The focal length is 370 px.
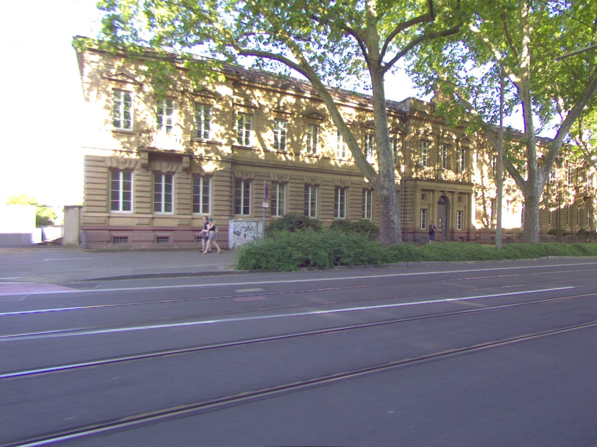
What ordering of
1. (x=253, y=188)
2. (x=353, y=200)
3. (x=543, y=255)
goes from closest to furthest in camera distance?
1. (x=543, y=255)
2. (x=253, y=188)
3. (x=353, y=200)

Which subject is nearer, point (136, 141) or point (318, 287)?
point (318, 287)

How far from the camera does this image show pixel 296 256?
12820 mm

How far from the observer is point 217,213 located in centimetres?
2262

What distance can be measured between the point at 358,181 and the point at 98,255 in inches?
726

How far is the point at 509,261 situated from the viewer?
15.8 m

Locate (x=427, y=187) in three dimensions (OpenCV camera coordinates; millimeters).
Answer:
(10867, -2920, 30465)

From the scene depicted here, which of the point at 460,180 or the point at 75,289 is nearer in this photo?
the point at 75,289

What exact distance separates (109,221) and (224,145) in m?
7.62

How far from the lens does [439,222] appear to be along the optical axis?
31.5 metres

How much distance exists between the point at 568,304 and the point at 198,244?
15.9 metres

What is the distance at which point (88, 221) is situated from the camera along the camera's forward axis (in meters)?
19.6

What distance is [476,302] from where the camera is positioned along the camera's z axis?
281 inches

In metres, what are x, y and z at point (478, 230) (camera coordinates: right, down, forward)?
(17.08, 0.60, 34.29)

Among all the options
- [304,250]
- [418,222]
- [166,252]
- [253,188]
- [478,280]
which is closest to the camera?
[478,280]

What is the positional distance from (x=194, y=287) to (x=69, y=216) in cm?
1463

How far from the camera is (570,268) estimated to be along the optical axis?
43.7 feet

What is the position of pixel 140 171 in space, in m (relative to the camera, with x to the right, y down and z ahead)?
(-8.71, -2.73, 20.64)

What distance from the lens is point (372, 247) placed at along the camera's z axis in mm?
14422

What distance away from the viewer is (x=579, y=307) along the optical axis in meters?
6.60

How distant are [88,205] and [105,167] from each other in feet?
6.96

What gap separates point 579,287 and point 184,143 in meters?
19.0

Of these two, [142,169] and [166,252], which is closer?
[166,252]
